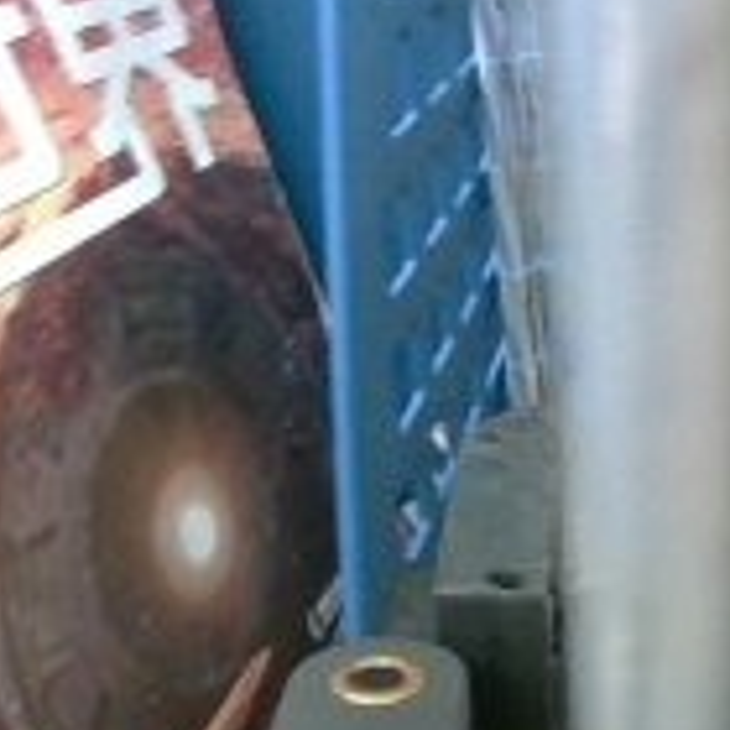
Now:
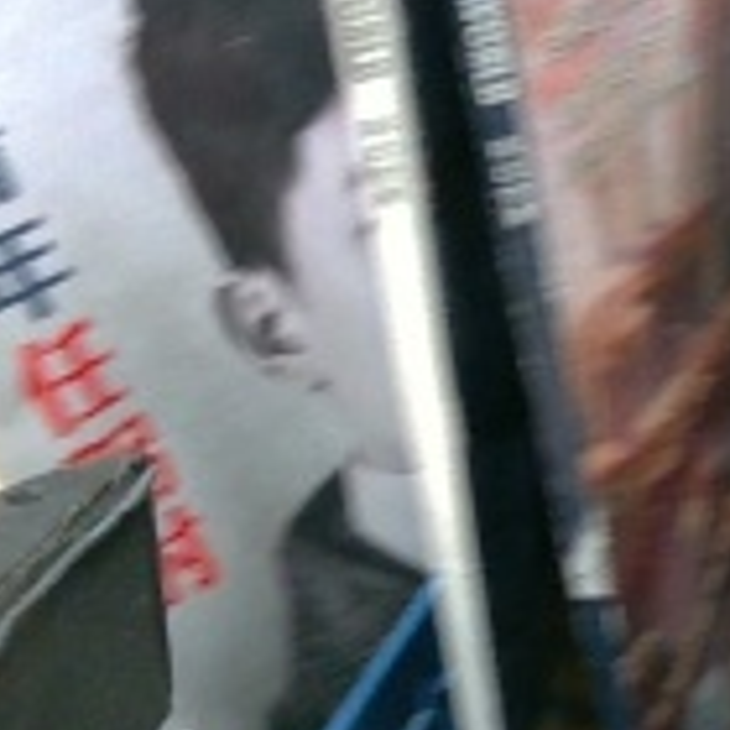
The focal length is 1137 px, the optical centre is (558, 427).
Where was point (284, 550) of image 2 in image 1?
out of view
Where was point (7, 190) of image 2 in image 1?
out of view
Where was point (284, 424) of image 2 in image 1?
out of view
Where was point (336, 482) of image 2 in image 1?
out of view
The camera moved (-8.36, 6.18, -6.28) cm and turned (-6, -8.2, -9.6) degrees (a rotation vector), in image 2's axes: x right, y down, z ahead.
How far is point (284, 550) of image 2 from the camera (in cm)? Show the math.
Match in image 1: out of view, so can't triangulate
Depth by eye ≈ 22.9 cm
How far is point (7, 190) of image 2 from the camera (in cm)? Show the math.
Match in image 1: out of view, so can't triangulate
Depth by eye ≈ 18.9 cm
